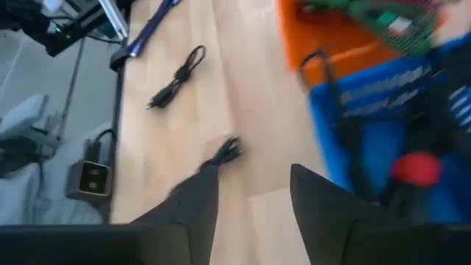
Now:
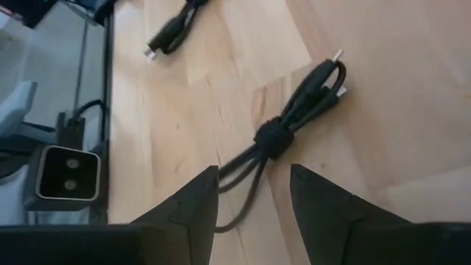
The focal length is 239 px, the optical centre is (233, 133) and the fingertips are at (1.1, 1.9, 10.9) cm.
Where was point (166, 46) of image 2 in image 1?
[160, 104]
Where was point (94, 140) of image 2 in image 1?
[106, 157]
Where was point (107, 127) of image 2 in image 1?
[113, 149]
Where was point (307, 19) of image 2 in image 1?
[233, 108]
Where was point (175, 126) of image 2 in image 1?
[160, 156]
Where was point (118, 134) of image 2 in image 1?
[124, 155]
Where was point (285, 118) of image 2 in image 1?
[213, 160]
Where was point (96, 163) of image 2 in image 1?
[108, 173]
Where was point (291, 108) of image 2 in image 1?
[217, 155]
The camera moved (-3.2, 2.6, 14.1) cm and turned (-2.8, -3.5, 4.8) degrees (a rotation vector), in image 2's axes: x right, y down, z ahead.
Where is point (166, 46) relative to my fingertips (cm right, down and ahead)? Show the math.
Same point in image 1: (160, 104)
Lens distortion: small
With the camera's turn undone = (160, 104) rotated by (2.8, 3.5, -4.8) degrees = (173, 98)
Disparity in y = 98 − 46 = 52 px
Pixels from centre = 98 − 133 = -35 px
Depth = (focal length × move down − pixels from centre × move ahead) ÷ disparity = (239 × 2.6 − (-35) × 14.1) ÷ 52 = (621.4 − (-493.5)) ÷ 52 = 1114.9 ÷ 52 = 21.4 cm
Right of the camera = (x − centre x) × depth ÷ focal length = (166 − 233) × 21.4 ÷ 239 = -6.0 cm
Down from the camera = (y − centre y) × depth ÷ focal length = (46 − 133) × 21.4 ÷ 239 = -7.8 cm
From the fingertips = (right, down, depth) − fingertips = (-6.0, -7.8, 21.4) − (1.1, 1.9, 10.9) = (-7.1, -9.7, 10.5) cm
Between the fingers? no
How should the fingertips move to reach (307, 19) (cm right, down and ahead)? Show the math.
Same point in image 1: (233, 108)
Lens distortion: small
With the camera's turn undone = (233, 108) rotated by (2.8, 3.5, -4.8) degrees = (245, 96)
Disparity in y = 96 − 19 = 77 px
Pixels from centre = 96 − 133 = -37 px
Depth = (focal length × move down − pixels from centre × move ahead) ÷ disparity = (239 × 2.6 − (-37) × 14.1) ÷ 77 = (621.4 − (-521.7)) ÷ 77 = 1143.1 ÷ 77 = 14.8 cm
Right of the camera = (x − centre x) × depth ÷ focal length = (307 − 233) × 14.8 ÷ 239 = 4.6 cm
Down from the camera = (y − centre y) × depth ÷ focal length = (19 − 133) × 14.8 ÷ 239 = -7.1 cm
From the fingertips = (right, down, depth) − fingertips = (4.6, -7.1, 14.8) − (1.1, 1.9, 10.9) = (3.5, -9.0, 3.9) cm
Between the fingers? no
